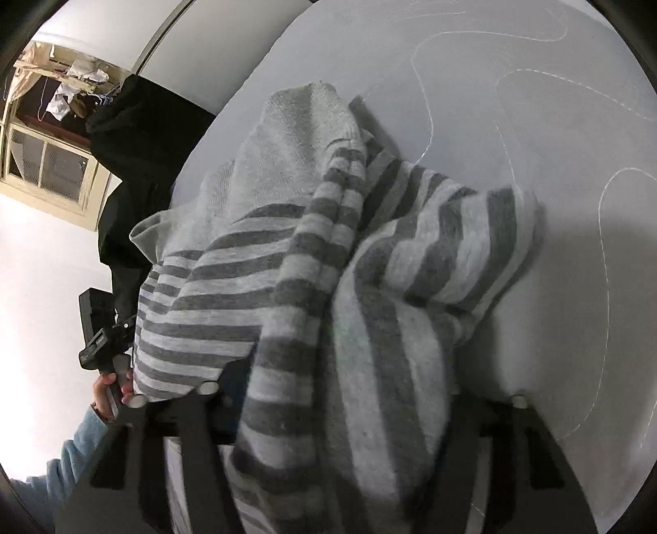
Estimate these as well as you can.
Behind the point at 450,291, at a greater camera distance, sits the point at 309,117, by 6.7 cm.
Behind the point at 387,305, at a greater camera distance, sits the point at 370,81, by 7.1 cm.
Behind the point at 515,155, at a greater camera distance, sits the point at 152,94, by 44.2 cm.
